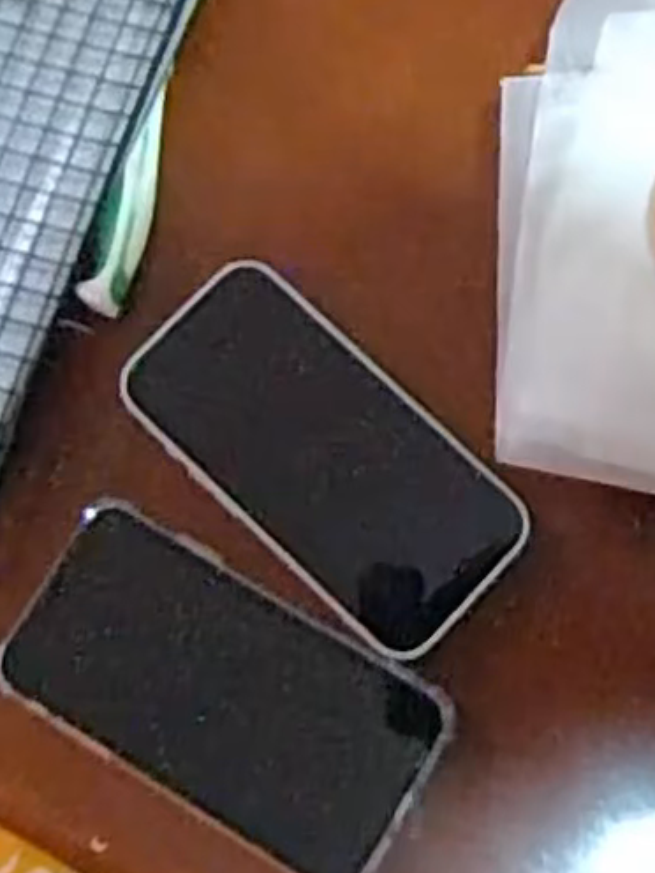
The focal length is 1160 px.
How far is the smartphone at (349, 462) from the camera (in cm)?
42.5
